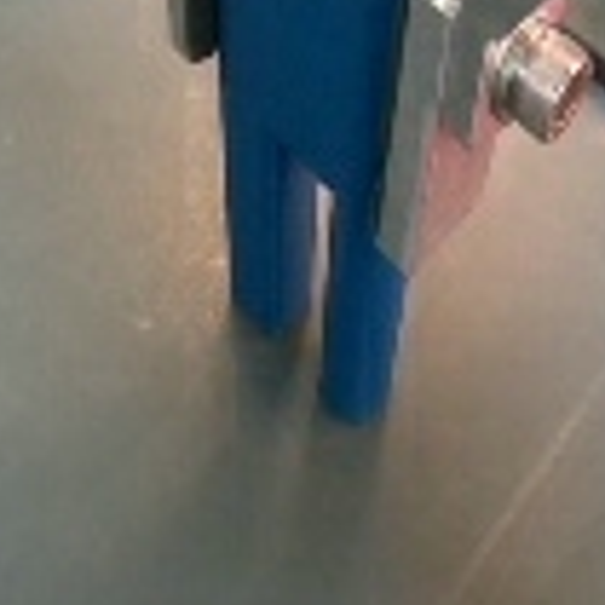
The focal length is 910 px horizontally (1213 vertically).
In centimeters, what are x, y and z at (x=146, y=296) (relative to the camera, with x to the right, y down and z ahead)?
(-3.5, -0.1, 20.0)

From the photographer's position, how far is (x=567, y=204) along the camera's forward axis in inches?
8.51

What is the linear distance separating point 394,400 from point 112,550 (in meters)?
0.06

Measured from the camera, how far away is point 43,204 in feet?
0.69

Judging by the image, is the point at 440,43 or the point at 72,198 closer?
the point at 440,43

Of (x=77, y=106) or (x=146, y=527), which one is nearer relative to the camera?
(x=146, y=527)

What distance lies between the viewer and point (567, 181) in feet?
0.72

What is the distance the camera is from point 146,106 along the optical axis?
0.23 metres

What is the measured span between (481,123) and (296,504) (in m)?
0.08

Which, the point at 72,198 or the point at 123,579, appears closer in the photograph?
the point at 123,579

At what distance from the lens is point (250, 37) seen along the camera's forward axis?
0.468 feet

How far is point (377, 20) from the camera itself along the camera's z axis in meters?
0.12

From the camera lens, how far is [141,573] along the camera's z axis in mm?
173

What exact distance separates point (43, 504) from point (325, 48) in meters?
0.09

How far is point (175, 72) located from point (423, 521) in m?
0.11

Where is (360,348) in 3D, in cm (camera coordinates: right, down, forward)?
(1.1, 0.7, 17.2)

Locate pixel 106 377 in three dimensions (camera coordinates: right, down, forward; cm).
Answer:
(-4.2, 1.2, 19.1)

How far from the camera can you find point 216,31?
150 millimetres

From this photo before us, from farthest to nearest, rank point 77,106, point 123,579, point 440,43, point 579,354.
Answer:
point 77,106
point 579,354
point 123,579
point 440,43

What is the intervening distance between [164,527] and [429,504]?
5.3 centimetres

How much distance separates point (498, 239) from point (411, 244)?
8.5cm

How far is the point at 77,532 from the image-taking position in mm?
176

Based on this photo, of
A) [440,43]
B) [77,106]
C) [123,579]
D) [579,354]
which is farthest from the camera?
[77,106]
